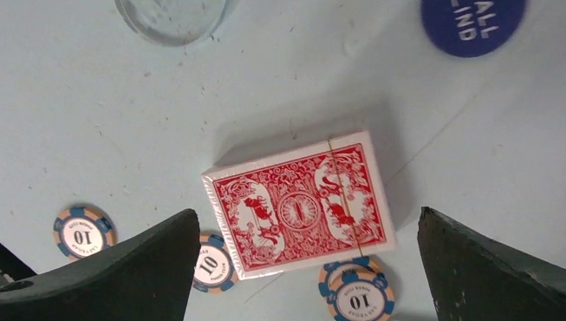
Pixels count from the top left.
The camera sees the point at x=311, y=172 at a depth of seven inches.
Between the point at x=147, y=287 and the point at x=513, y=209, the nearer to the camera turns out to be the point at x=147, y=287.
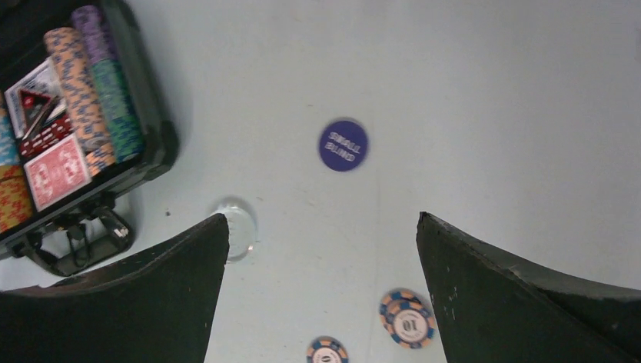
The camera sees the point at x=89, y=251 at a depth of fifteen inches.
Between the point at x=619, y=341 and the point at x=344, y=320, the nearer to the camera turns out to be the point at x=619, y=341.
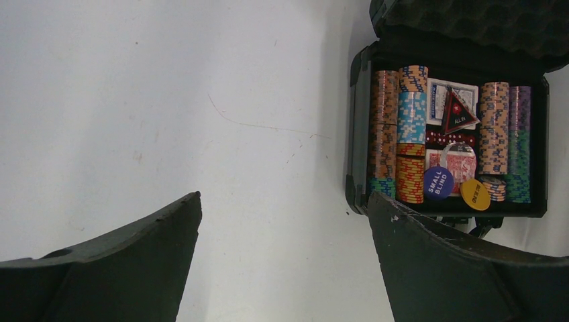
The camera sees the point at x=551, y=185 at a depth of twenty inches.
